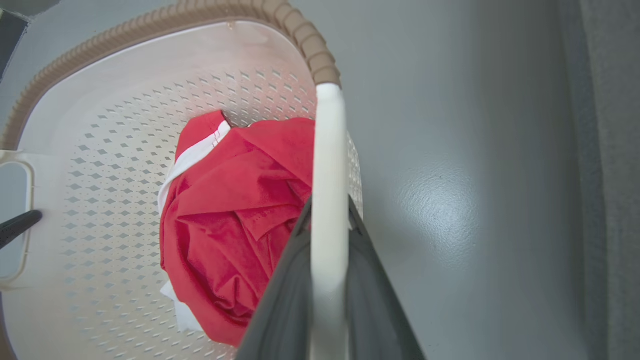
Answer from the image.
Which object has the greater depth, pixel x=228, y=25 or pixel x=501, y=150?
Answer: pixel x=501, y=150
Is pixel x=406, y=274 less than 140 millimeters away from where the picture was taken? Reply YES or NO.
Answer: NO
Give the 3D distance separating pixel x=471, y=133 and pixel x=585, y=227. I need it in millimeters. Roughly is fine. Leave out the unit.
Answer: 103
